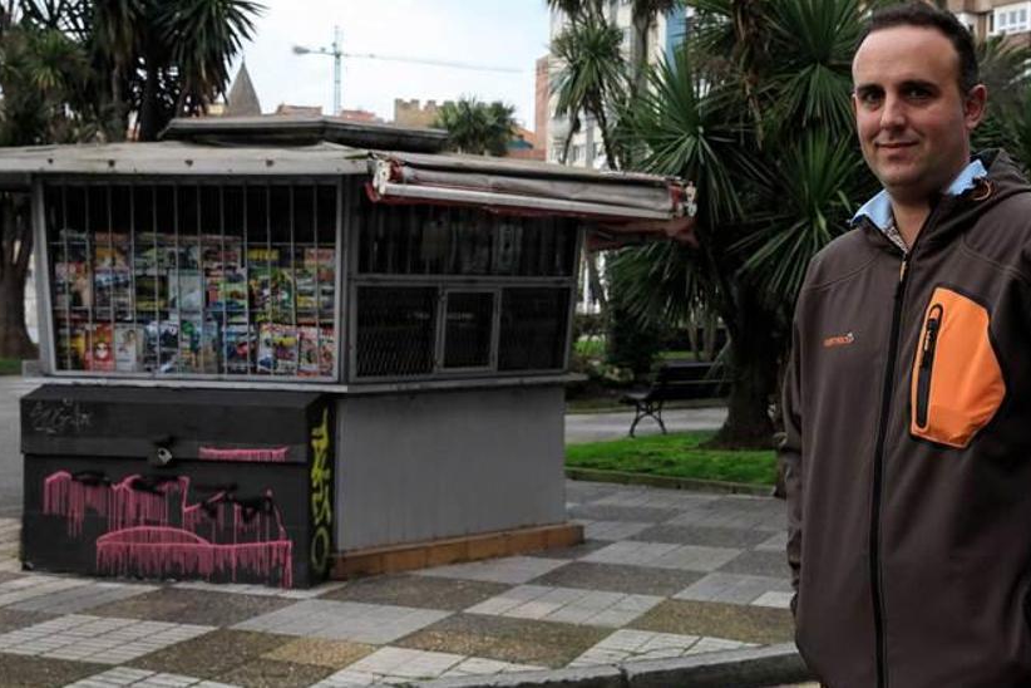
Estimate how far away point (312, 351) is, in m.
8.594
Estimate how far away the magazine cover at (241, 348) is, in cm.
874.2
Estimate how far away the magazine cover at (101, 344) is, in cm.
895.3
